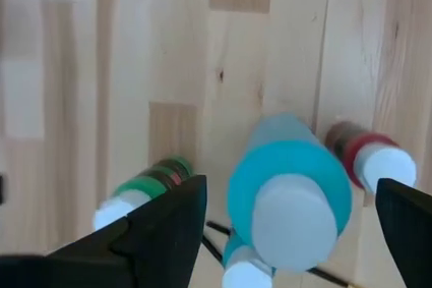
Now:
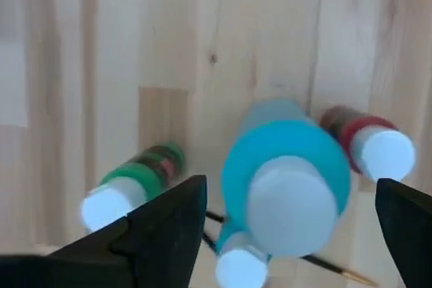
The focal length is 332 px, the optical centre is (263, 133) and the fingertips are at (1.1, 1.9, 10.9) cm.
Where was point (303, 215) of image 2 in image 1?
[304, 229]
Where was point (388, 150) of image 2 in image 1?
[390, 166]
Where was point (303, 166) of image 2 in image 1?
[306, 183]
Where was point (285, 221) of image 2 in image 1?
[287, 234]
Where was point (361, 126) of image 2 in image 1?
[364, 143]
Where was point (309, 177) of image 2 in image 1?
[312, 195]
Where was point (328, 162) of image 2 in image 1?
[331, 180]
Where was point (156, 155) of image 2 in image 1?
[165, 168]
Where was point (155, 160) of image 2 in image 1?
[164, 174]
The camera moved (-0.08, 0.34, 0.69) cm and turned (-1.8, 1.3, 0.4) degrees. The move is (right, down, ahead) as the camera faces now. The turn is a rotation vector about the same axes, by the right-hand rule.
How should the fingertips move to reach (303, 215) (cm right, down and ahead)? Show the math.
In image 1: (304, 229)
Lens distortion: small
Without the rotation = (304, 229) rotated by (1.8, -1.3, -0.4) degrees = (297, 217)
Disparity in x = 297 - 303 = -6 px, too small to triangulate
Estimated depth: about 9.9 cm
Right of the camera = (x - centre x) * depth / focal length = (303 - 263) * 9.9 / 332 = 1.2 cm
Down from the camera = (y - centre y) * depth / focal length = (215 - 133) * 9.9 / 332 = 2.4 cm
Offset = (right, down, depth) - fingertips = (1.2, 2.4, 9.9) - (1.1, 1.9, 10.9) = (0.1, 0.5, -1.0) cm
Between the fingers? yes
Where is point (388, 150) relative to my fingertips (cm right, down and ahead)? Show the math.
In image 1: (390, 166)
Lens distortion: small
Without the rotation = (390, 166) rotated by (1.8, -1.3, -0.4) degrees = (381, 154)
Disparity in x = 381 - 388 = -7 px, too small to triangulate
Estimated depth: about 15.9 cm
Right of the camera = (x - centre x) * depth / focal length = (388 - 263) * 15.9 / 332 = 6.0 cm
Down from the camera = (y - centre y) * depth / focal length = (150 - 133) * 15.9 / 332 = 0.8 cm
Offset = (right, down, depth) - fingertips = (6.0, 0.8, 15.9) - (1.1, 1.9, 10.9) = (4.9, -1.1, 5.0) cm
Between the fingers? no
